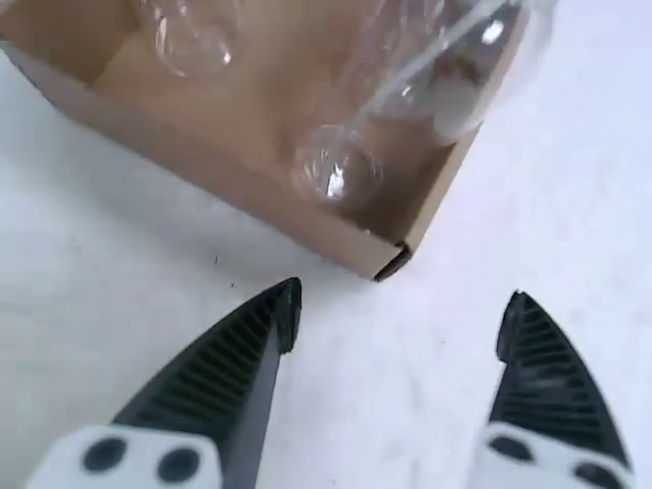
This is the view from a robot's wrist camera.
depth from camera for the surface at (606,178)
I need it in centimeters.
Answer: 22.5 centimeters.
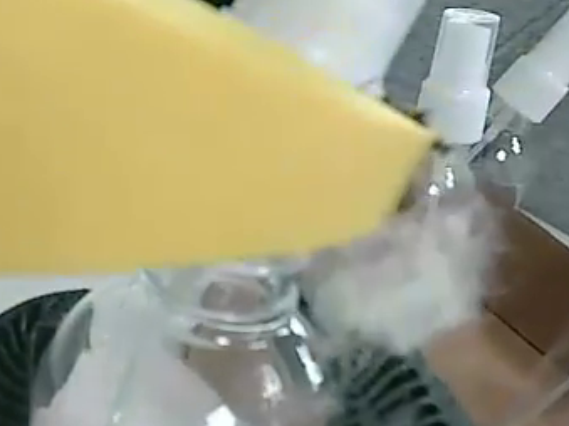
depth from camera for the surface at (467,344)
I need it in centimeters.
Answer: 35.5 centimeters.
